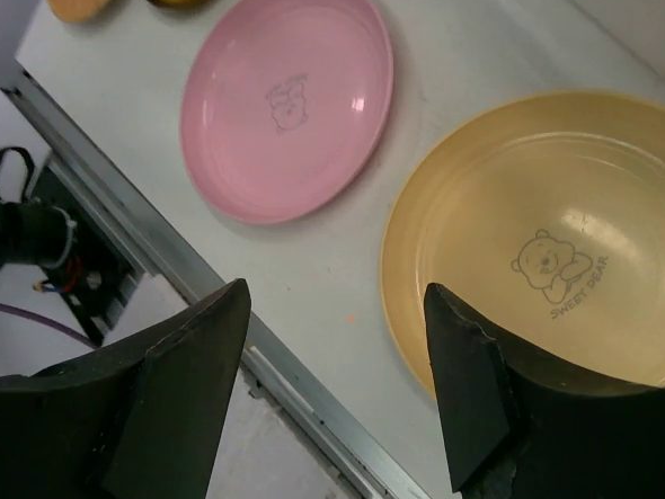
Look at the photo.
the pink plate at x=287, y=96 left/right from fingers: Left by 5.0 cm
TCP to the pink plate along tool axis: 24.1 cm
